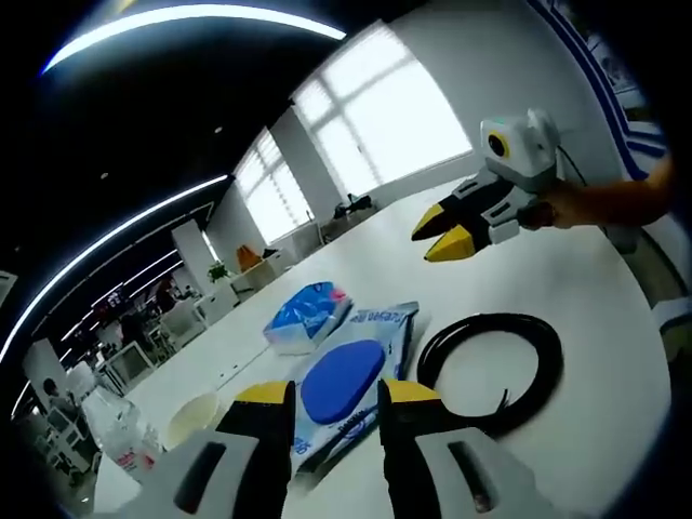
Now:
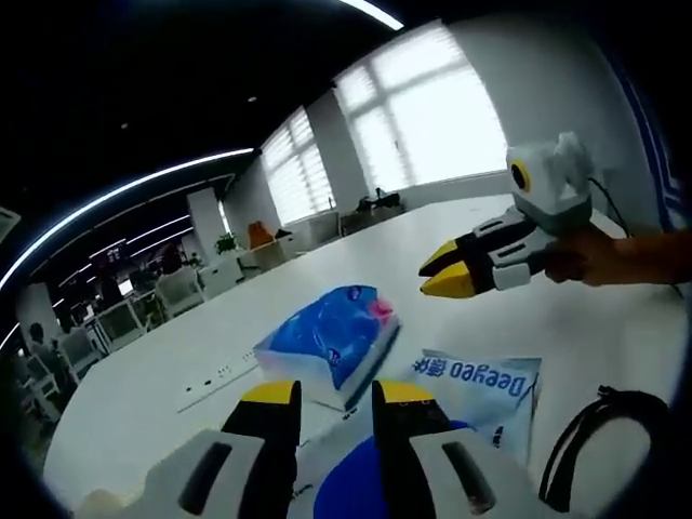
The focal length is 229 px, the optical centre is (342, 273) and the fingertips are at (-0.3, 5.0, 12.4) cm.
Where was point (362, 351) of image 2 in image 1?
[324, 319]
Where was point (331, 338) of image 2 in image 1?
[306, 313]
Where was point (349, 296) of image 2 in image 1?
[315, 289]
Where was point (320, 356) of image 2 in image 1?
[299, 322]
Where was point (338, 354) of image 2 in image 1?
[309, 319]
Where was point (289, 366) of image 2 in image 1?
[284, 335]
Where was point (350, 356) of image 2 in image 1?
[317, 320]
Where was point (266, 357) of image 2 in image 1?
[272, 334]
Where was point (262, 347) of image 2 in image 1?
[269, 328]
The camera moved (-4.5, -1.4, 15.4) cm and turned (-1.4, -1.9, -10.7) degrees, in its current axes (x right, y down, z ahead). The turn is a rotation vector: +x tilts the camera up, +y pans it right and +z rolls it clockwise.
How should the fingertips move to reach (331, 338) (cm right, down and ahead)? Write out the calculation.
Same point in image 1: (306, 313)
Lens distortion: small
With the camera's turn undone = (306, 313) rotated by (1.4, 1.9, 10.7) degrees = (308, 301)
Shift in y = 301 − 338 = -37 px
Pixels from centre = 301 − 273 = 28 px
Depth = (focal length × move down − pixels from centre × move ahead) / shift = (229 × (-1.4) − 28 × 15.4) / (-37) = (-320.6 − 431.2) / (-37) = -751.8 / (-37) = 20.3 cm
Right of the camera = (x − centre x) × depth / focal length = (331 − 342) × 20.3 / 229 = -1.0 cm
Down from the camera = (y − centre y) × depth / focal length = (338 − 273) × 20.3 / 229 = 5.8 cm
Offset = (right, down, depth) − fingertips = (-1.0, 5.8, 20.3) − (-0.3, 5.0, 12.4) = (-0.7, 0.8, 7.9) cm
If I closed now, would that point be between the fingertips? no
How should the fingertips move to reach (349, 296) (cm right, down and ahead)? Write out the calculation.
Same point in image 1: (315, 289)
Lens distortion: small
With the camera's turn undone = (315, 289) rotated by (1.4, 1.9, 10.7) degrees = (321, 279)
Shift in x = 321 − 349 = -28 px
Pixels from centre = 321 − 342 = -21 px
Depth = (focal length × move right − pixels from centre × move ahead) / shift = (229 × (-4.5) − (-21) × 15.4) / (-28) = (-1030.5 − (-323.4)) / (-28) = -707.1 / (-28) = 25.3 cm
Right of the camera = (x − centre x) × depth / focal length = (349 − 342) × 25.3 / 229 = 0.8 cm
Down from the camera = (y − centre y) × depth / focal length = (296 − 273) × 25.3 / 229 = 2.5 cm
Offset = (right, down, depth) − fingertips = (0.8, 2.5, 25.3) − (-0.3, 5.0, 12.4) = (1.1, -2.5, 12.9) cm
If I closed now, would that point be between the fingertips? no
